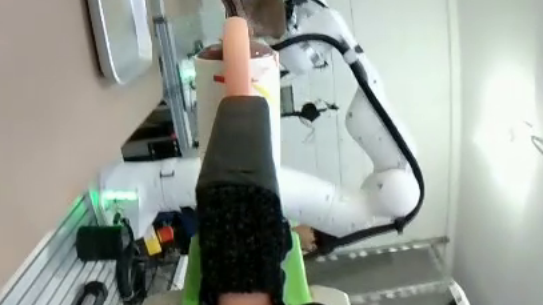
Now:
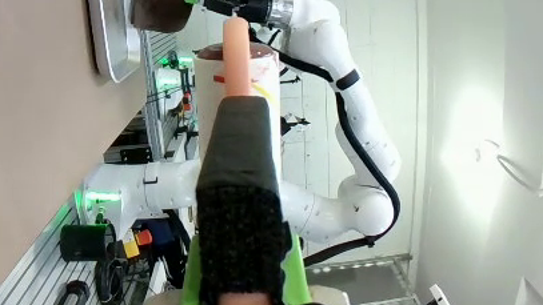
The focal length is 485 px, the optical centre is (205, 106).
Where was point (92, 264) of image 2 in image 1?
[112, 263]
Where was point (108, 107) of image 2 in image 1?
[116, 108]
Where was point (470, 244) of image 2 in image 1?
[506, 227]
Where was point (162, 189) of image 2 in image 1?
[179, 186]
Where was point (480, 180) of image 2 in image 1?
[515, 161]
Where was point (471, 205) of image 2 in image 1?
[506, 187]
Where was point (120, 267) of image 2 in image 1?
[143, 263]
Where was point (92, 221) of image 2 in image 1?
[110, 221]
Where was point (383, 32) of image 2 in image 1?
[413, 12]
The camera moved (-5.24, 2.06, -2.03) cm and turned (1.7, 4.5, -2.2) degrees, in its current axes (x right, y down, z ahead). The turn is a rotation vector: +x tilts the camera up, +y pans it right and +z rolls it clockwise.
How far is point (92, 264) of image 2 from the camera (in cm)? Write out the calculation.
Match in image 1: (112, 263)
Lens distortion: too large to triangulate
Estimated depth ≈ 109.0 cm
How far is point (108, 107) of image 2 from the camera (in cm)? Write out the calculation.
Match in image 1: (116, 108)
Lens distortion: small
Without the rotation = (116, 108) rotated by (-1.7, -4.5, 2.2) degrees = (76, 118)
Disparity in x = 76 - 108 = -32 px
Pixels from centre = 76 - 205 = -129 px
Depth = (focal length * move right - pixels from centre * move ahead) / disparity = (485 * (-5.24) - (-129) * (-2.03)) / (-32) = (-2541.4 - 261.87) / (-32) = -2803.27 / (-32) = 87.6 cm
